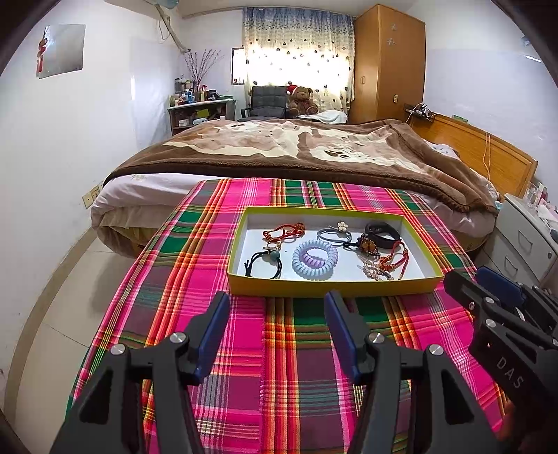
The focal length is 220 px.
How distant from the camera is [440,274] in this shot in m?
0.22

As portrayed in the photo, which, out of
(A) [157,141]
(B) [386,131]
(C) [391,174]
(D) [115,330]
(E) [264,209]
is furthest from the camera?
(A) [157,141]

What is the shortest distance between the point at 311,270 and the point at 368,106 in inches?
88.65

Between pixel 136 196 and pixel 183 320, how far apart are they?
0.54 meters

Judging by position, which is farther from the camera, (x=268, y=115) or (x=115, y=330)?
(x=268, y=115)

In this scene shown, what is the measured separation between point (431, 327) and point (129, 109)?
2.16 m

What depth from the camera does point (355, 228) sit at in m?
0.34

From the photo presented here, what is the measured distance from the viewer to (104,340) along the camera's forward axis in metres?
0.17

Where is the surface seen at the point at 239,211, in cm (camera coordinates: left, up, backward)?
(6.6, 5.3, -38.9)

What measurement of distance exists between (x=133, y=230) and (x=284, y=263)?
2.038 ft

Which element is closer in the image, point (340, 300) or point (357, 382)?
point (357, 382)

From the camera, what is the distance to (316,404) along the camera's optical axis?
14.4cm

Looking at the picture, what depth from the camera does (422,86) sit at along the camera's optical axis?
1.36m

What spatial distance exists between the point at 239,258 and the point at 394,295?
21.0cm

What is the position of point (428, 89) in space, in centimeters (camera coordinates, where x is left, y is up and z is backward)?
(-152.4, 150.2, -131.8)

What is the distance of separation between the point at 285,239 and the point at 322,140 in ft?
3.51

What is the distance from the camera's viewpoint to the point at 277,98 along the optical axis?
6.954 feet

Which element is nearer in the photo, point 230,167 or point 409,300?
point 409,300

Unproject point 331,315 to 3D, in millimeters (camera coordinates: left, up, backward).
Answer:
(-29, -38, -102)

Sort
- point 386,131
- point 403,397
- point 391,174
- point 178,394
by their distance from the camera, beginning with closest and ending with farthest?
1. point 178,394
2. point 403,397
3. point 391,174
4. point 386,131

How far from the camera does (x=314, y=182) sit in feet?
1.61

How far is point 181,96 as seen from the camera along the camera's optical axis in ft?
6.35

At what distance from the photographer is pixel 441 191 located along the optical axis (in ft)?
1.92
